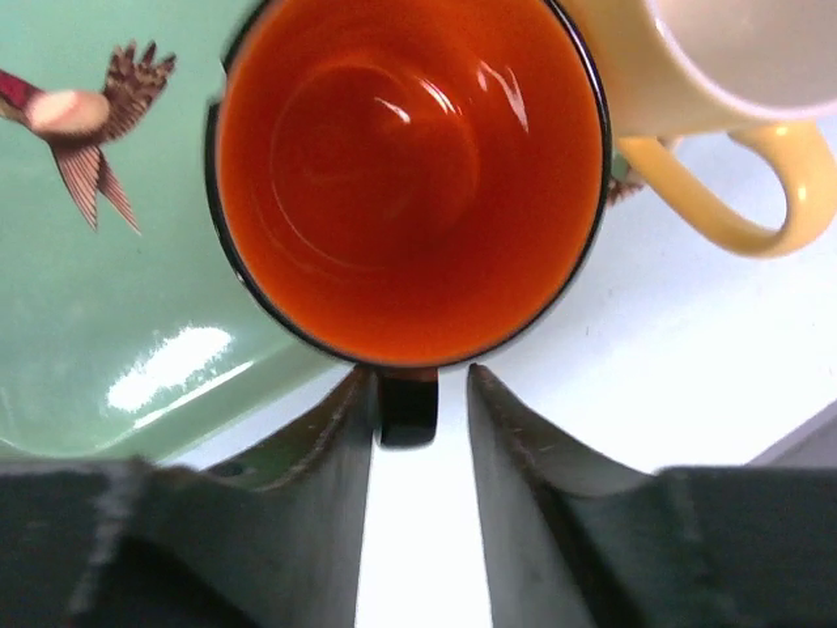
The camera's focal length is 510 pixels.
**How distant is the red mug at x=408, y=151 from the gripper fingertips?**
8 centimetres.

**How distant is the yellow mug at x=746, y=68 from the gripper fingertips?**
12 centimetres.

